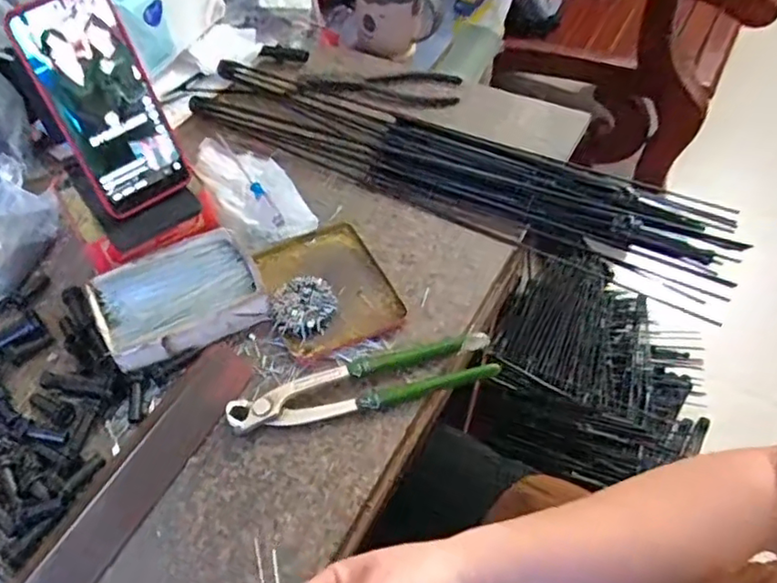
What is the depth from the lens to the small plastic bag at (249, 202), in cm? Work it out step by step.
Edges: (206, 138), (278, 243)
Physical size parallel to the image plane ≈ 11.9 cm
Apparent size = √((278 − 206)² + (243 − 138)²) = 127 px
Focal length ≈ 610 px
Distance from the camera = focal length × physical size ÷ apparent size = 610 × 11.9 ÷ 127 = 57.2 cm
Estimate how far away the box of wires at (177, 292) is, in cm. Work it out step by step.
Edges: (99, 331), (255, 268)
Physical size parallel to the image plane ≈ 13.8 cm
Apparent size = √((255 − 99)² + (331 − 268)²) = 168 px
Distance from the camera = focal length × physical size ÷ apparent size = 610 × 13.8 ÷ 168 = 50.1 cm
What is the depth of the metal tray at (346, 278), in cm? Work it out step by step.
Edges: (285, 345), (402, 300)
Physical size parallel to the image plane ≈ 10.5 cm
Apparent size = √((402 − 285)² + (345 − 300)²) = 125 px
Distance from the camera = focal length × physical size ÷ apparent size = 610 × 10.5 ÷ 125 = 51.2 cm
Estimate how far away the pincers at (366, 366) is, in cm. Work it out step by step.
Edges: (226, 404), (489, 344)
Physical size parallel to the image plane ≈ 20.0 cm
Apparent size = √((489 − 226)² + (404 − 344)²) = 270 px
Distance from the camera = focal length × physical size ÷ apparent size = 610 × 20.0 ÷ 270 = 45.2 cm
